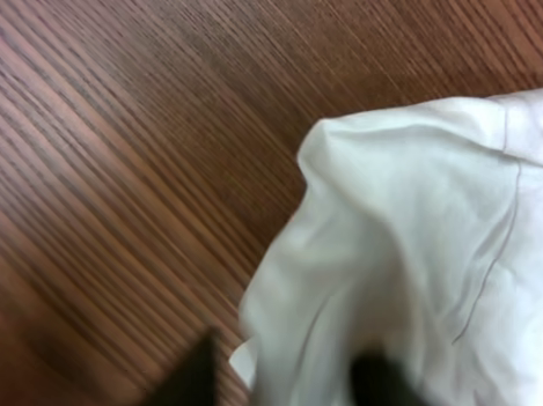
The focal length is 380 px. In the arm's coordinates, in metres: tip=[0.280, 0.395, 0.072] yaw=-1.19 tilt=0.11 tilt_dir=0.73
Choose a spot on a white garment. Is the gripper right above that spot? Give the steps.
White garment: at (464, 255)
Spot straight below the gripper: (297, 229)
Gap right in the image ~ 0.076 m
Gap up in the image ~ -0.011 m
Image right, in the arm's axes = (cos(yaw), sin(yaw)) = (cos(-1.19), sin(-1.19)) = (0.372, -0.928)
Image up, in the arm's axes = (-sin(yaw), cos(yaw)) = (0.928, 0.372)
Move = gap right * image right + gap up * image up = 0.076 * (0.372, -0.928) + (-0.011) * (0.928, 0.372) = (0.018, -0.075) m
New position = tip + move = (0.280, 0.395) + (0.018, -0.075) = (0.298, 0.320) m
Length of the move = sqrt(0.018**2 + (-0.075)**2) = 0.077 m
Lined up (within 0.02 m)? 0.077 >= 0.02, so no
